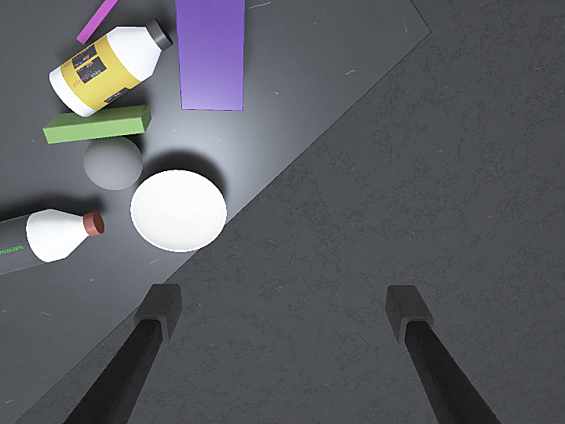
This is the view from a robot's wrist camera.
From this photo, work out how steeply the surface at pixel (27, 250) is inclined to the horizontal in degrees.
6
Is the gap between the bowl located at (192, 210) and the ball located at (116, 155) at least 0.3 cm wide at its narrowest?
yes
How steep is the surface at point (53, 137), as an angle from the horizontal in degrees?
0
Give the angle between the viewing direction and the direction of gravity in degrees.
30
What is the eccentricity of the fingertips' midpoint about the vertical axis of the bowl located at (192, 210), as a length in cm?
18.2
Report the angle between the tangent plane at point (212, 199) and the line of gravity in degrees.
47
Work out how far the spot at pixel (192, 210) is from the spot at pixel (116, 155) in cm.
13.9
